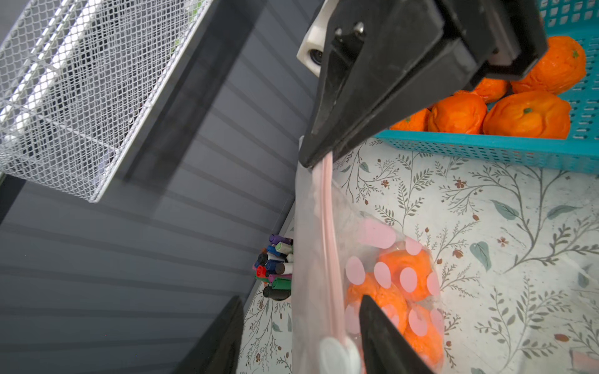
I need the approach-axis distance from the fingertips to the orange at 533,113. I need it in inches. Format: JSON
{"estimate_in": 7.0}
Figure out whether the orange at 533,113 lies left or right of the hand. Format: JSON
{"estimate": "right"}
What's the image-vertical offset of the orange at 533,113 from the gripper's line in the wrist camera? I need it in inches. Format: JSON Use signs: + is down.
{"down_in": -2.0}
